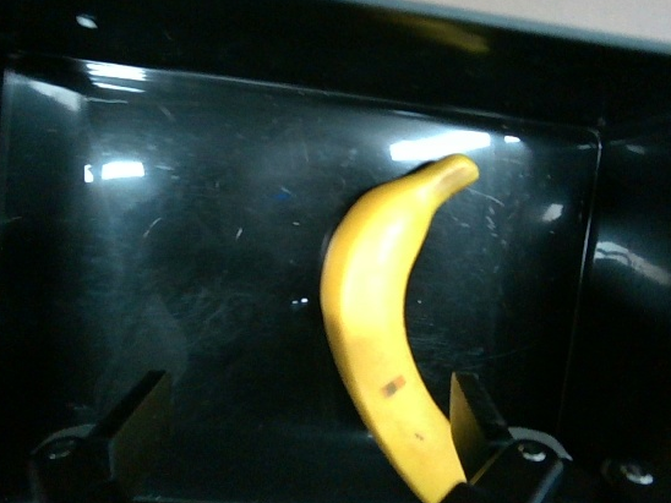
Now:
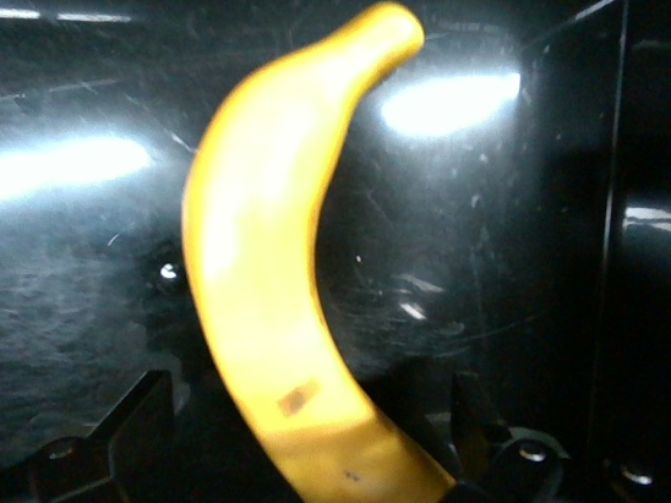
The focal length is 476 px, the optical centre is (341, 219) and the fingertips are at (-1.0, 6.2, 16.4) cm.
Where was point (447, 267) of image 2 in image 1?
[475, 311]
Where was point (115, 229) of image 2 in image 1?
[265, 273]
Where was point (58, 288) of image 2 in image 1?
[222, 308]
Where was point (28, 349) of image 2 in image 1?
[200, 346]
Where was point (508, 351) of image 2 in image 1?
[510, 368]
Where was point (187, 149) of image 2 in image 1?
[317, 224]
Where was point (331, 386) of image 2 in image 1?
[411, 382]
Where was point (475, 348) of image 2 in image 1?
[489, 365]
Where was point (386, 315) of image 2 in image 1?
[433, 339]
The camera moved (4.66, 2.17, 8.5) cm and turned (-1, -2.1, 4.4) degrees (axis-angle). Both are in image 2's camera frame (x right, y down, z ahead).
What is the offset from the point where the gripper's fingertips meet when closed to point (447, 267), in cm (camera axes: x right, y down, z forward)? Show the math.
Same point in image 1: (475, 311)
Lens distortion: small
Corrected for the turn = (475, 311) rotated by (1, 2.1, -4.4) degrees = (500, 292)
Parallax in x = 500 − 447 = 53 px
Pixels from centre = 500 − 341 = 159 px
Depth = (focal length × move right − pixels from centre × move ahead) ÷ parallax = (476 × 4.66 − 159 × 8.5) ÷ 53 = (2218.16 − 1351.5) ÷ 53 = 866.66 ÷ 53 = 16.4 cm
Right of the camera = (x − centre x) × depth ÷ focal length = (447 − 341) × 16.4 ÷ 476 = 3.7 cm
Down from the camera = (y − centre y) × depth ÷ focal length = (267 − 219) × 16.4 ÷ 476 = 1.7 cm
Offset = (right, down, depth) − fingertips = (3.7, 1.7, 16.4) − (-1.0, 6.2, 16.4) = (4.7, -4.5, 0.0) cm
If I closed now, would that point be between the fingertips? no
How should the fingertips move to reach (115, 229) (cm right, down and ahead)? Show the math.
Same point in image 1: (265, 273)
Lens distortion: small
Corrected for the turn = (265, 273) rotated by (1, 2.1, -4.4) degrees = (287, 269)
Parallax in x = 287 − 115 = 172 px
Pixels from centre = 287 − 341 = -54 px
Depth = (focal length × move right − pixels from centre × move ahead) ÷ parallax = (476 × 4.66 − (-54) × 8.5) ÷ 172 = (2218.16 − (-459)) ÷ 172 = 2677.16 ÷ 172 = 15.6 cm
Right of the camera = (x − centre x) × depth ÷ focal length = (115 − 341) × 15.6 ÷ 476 = -7.4 cm
Down from the camera = (y − centre y) × depth ÷ focal length = (229 − 219) × 15.6 ÷ 476 = 0.3 cm
Offset = (right, down, depth) − fingertips = (-7.4, 0.3, 15.6) − (-1.0, 6.2, 16.4) = (-6.4, -5.9, -0.8) cm
If I closed now, would that point be between the fingertips? no
